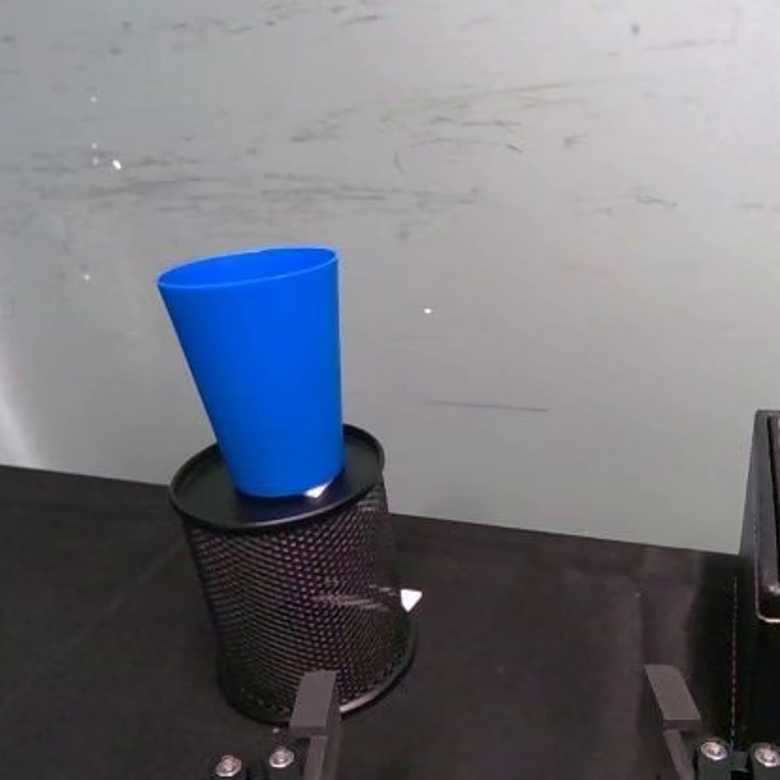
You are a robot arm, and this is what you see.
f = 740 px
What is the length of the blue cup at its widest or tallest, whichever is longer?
95 mm.
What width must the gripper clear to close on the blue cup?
51 mm.
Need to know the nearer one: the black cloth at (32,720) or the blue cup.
The blue cup.
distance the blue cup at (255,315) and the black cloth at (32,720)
212 mm.
